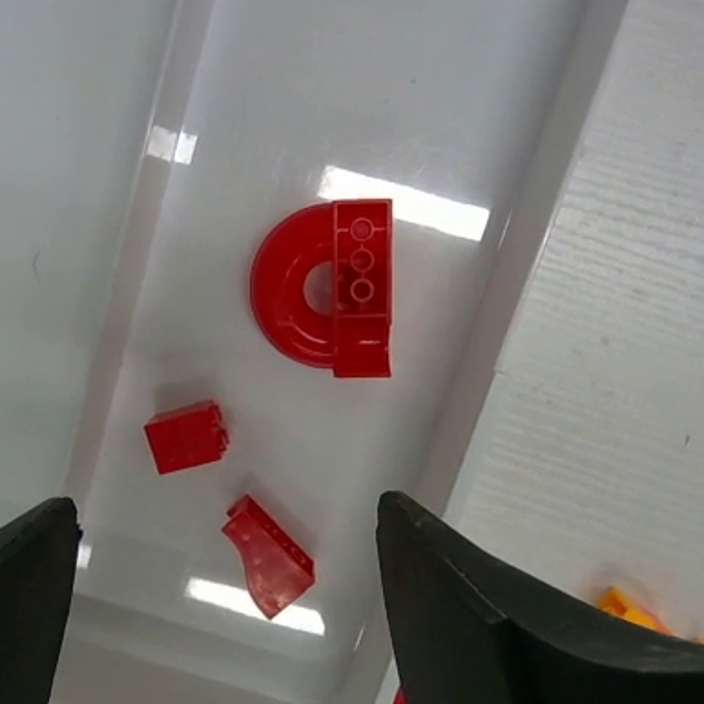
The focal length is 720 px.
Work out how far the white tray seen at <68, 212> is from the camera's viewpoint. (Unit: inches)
About 8.5 inches from the camera.

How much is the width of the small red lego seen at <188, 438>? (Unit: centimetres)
2.3 centimetres wide.

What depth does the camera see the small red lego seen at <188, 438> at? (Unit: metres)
Approximately 0.215 metres.

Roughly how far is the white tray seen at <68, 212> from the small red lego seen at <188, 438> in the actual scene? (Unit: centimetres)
It's about 7.7 centimetres.

